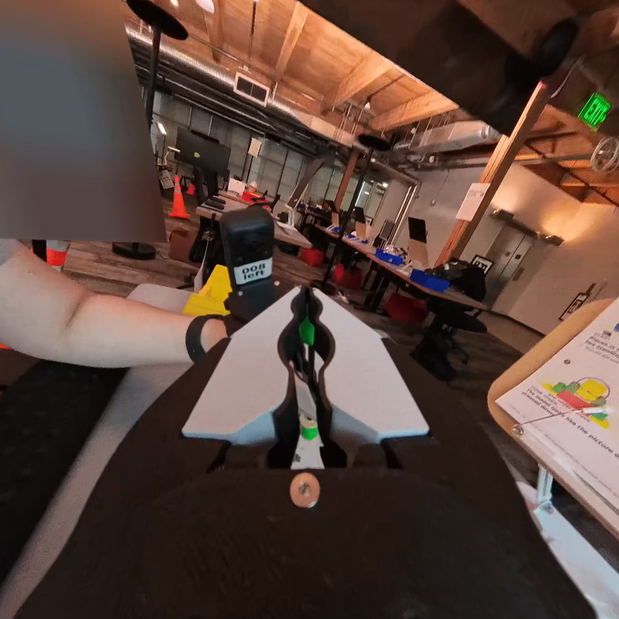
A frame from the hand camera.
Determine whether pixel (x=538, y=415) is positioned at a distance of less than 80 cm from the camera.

Yes.

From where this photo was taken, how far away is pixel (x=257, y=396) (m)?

0.073 m.

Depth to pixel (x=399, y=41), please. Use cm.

224.6 cm.

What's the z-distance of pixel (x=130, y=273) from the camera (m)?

2.257 m.

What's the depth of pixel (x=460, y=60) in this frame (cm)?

241.3 cm.

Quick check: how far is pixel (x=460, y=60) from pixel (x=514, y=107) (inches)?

32.8 in.

